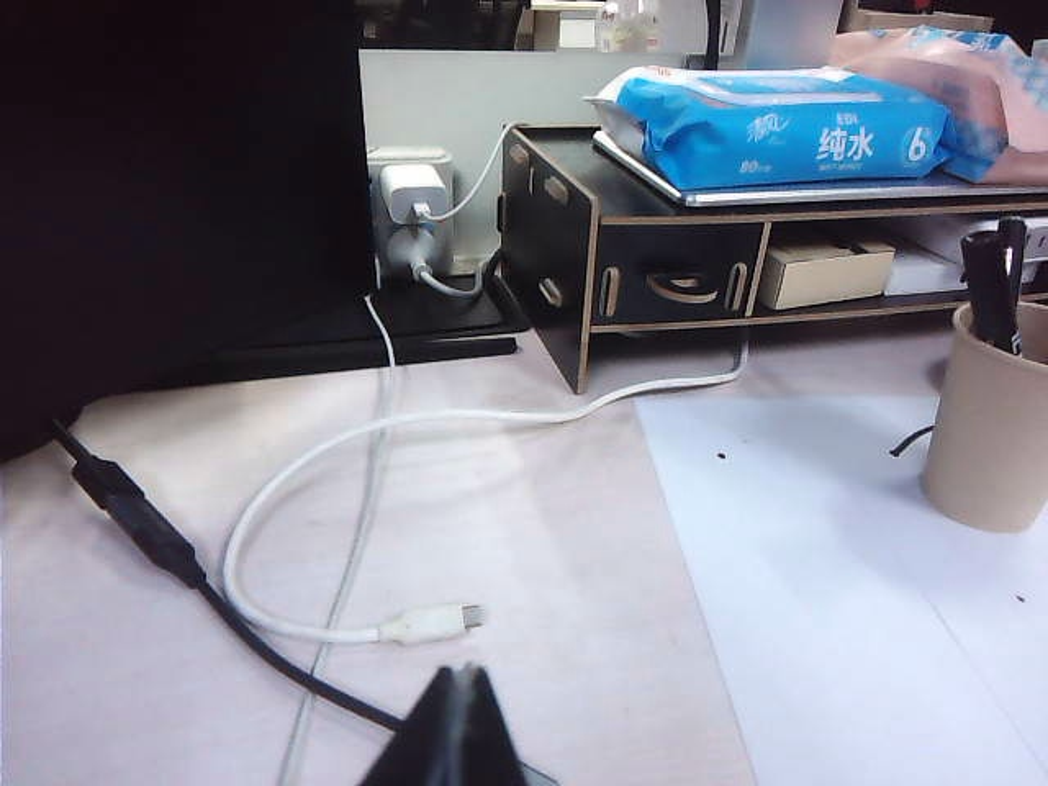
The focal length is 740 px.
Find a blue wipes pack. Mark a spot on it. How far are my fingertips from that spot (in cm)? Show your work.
Where the fingertips would meet: at (465, 692), depth ≈ 9.5 cm
Blue wipes pack: at (718, 130), depth ≈ 40.1 cm
Forward = object depth − fingertip depth = 40.1 − 9.5 = 30.6 cm
Right of the fingertips ≈ 10.6 cm
Down from the fingertips ≈ -18.0 cm
Distance = √(forward² + right² + down²) = √(30.6² + 10.6² + (-18.0)²) = 37.1 cm
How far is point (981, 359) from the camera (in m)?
0.327
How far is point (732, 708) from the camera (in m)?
0.267
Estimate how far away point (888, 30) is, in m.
0.620
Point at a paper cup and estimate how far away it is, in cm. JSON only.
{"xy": [984, 478], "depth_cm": 34.8}
